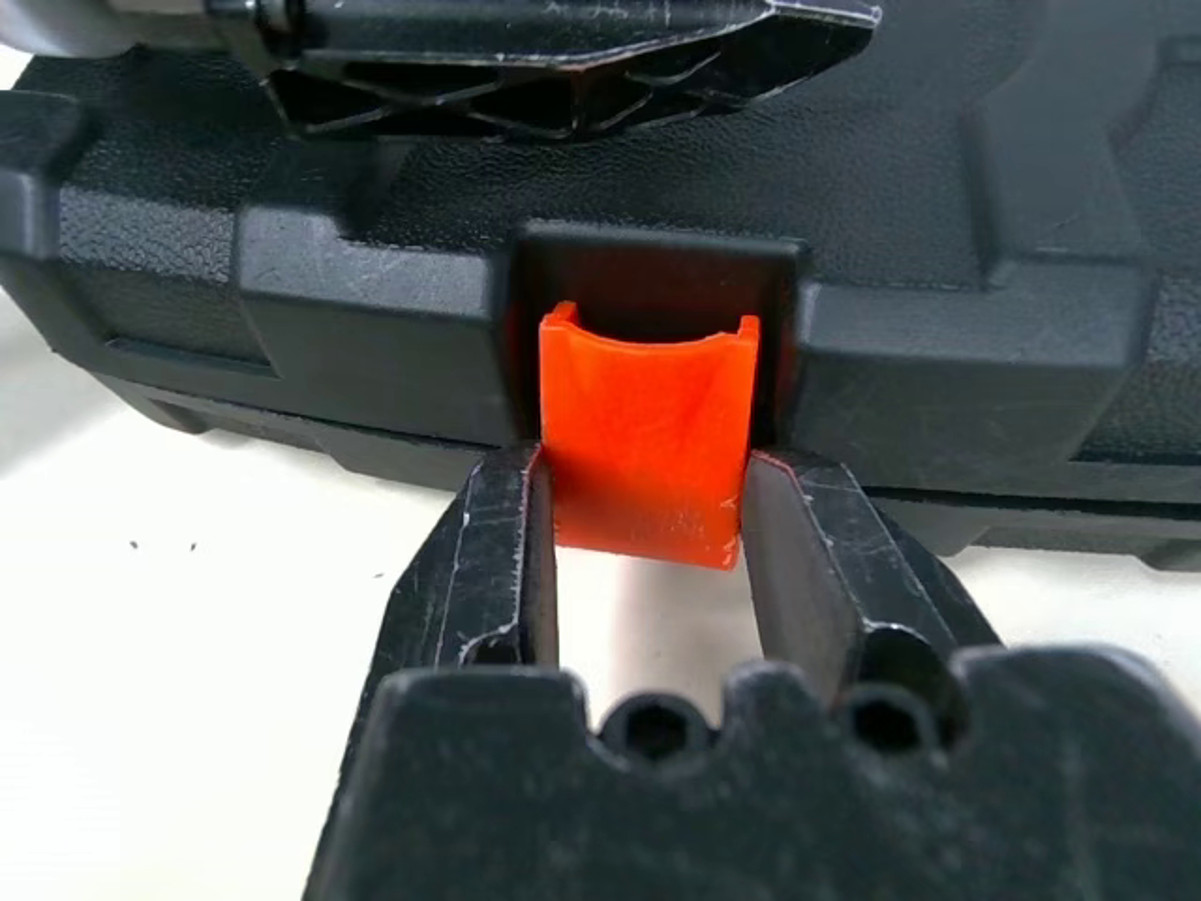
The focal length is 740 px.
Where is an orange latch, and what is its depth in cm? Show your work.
Location: (644, 421)
Endpoints: (543, 428), (747, 443)
Apparent span = sqrt((747 - 543)**2 + (443 - 428)**2) = 205 px
Physical span ~ 2.9 cm
Depth = focal length * physical span / apparent span = 740 * 2.9 / 205 = 10.5 cm
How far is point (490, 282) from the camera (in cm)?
9.2
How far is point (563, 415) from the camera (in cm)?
10.3
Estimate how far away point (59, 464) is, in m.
0.158
